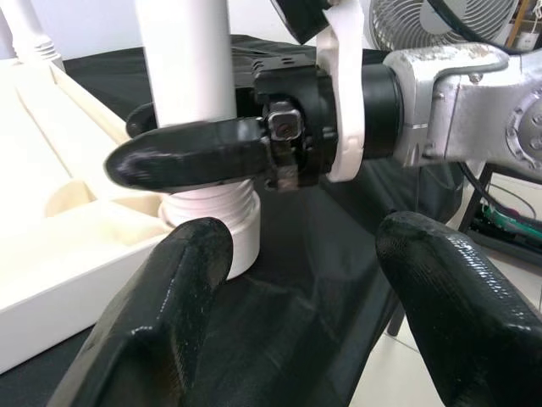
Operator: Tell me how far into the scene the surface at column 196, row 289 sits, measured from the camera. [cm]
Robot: Maybe 6.9 cm.
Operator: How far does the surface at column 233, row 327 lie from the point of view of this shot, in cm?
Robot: Estimated at 17.5 cm.
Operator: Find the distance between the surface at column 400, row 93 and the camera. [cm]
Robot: Estimated at 14.6 cm.
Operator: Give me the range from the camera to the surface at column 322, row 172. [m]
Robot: It's roughly 0.154 m from the lens.
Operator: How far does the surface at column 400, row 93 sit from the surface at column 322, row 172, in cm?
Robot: About 4.7 cm apart.
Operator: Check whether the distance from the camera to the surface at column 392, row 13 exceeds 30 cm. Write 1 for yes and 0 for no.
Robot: 1
